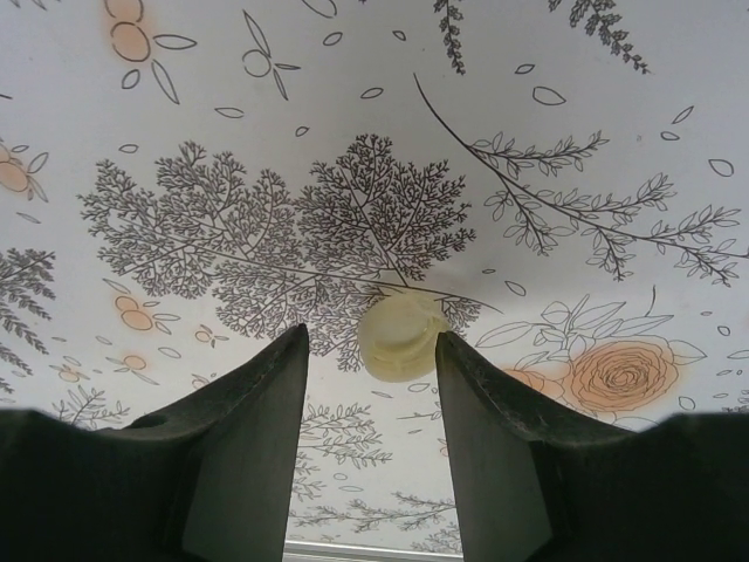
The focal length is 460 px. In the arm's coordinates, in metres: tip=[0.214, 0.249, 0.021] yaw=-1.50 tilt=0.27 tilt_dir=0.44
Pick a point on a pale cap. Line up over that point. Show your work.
Pale cap: at (400, 337)
Where the gripper would land: (374, 319)
Offset right in the image ≈ 0.010 m
Offset up in the image ≈ -0.006 m
Image right, in the arm's axes = (cos(yaw), sin(yaw)) = (cos(-1.50), sin(-1.50)) = (0.071, -0.997)
Image up, in the arm's axes = (-sin(yaw), cos(yaw)) = (0.997, 0.071)
Move = offset right · image right + offset up · image up = 0.010 · (0.071, -0.997) + (-0.006) · (0.997, 0.071) = (-0.005, -0.010) m
New position = tip + move = (0.214, 0.249) + (-0.005, -0.010) = (0.209, 0.239) m
Distance to move = √((-0.005)² + (-0.010)²) = 0.011 m
Lined up already (within 0.02 m)? 0.011 < 0.02, so yes
